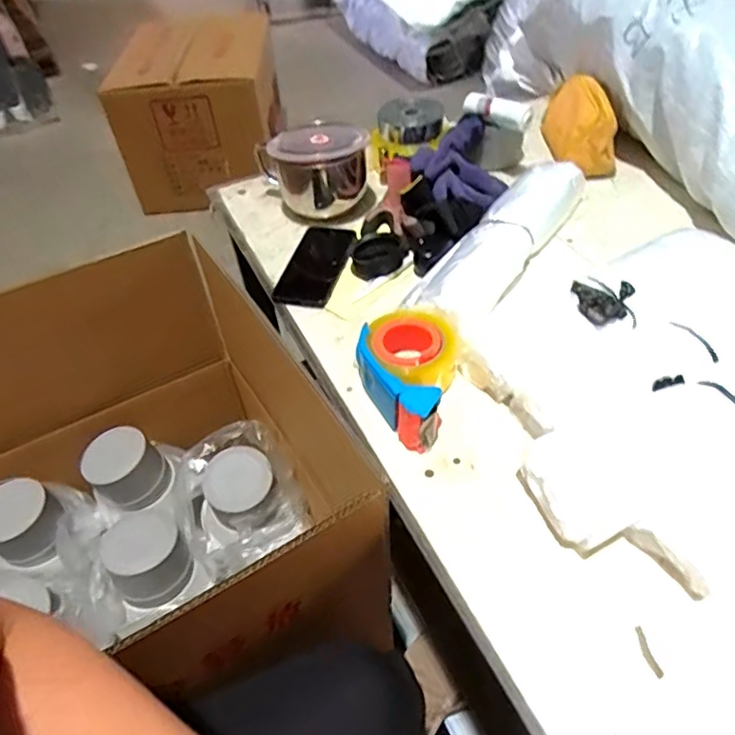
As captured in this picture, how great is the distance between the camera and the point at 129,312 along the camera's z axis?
837mm

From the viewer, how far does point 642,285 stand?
689mm

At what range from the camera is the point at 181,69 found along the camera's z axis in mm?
1704

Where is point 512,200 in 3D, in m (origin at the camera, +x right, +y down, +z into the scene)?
(0.202, -0.232, 0.826)

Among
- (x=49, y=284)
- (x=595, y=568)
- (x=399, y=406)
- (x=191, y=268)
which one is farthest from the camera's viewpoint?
(x=191, y=268)

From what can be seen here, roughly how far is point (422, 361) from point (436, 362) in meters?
0.016

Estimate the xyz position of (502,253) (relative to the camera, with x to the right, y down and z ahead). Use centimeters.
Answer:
(17.1, -14.4, 75.3)

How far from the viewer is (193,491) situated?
2.967ft

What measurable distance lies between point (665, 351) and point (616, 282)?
108 mm

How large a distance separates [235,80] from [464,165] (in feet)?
3.730

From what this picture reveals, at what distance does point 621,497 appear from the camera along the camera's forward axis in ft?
1.722

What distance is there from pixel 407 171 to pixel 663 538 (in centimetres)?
59.6

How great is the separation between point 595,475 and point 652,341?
0.616 ft

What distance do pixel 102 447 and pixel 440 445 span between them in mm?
513

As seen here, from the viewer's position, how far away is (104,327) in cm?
83.8

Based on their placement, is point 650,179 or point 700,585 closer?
point 700,585

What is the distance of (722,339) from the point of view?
63.6 centimetres

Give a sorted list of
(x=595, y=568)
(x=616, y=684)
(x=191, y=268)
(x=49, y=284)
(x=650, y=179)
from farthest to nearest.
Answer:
1. (x=650, y=179)
2. (x=191, y=268)
3. (x=49, y=284)
4. (x=595, y=568)
5. (x=616, y=684)

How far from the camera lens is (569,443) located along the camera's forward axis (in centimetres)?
55.8

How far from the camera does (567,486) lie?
527mm

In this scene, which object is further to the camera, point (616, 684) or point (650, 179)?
point (650, 179)

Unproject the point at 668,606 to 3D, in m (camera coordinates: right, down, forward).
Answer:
(0.243, 0.193, 0.478)

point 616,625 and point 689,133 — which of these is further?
point 689,133
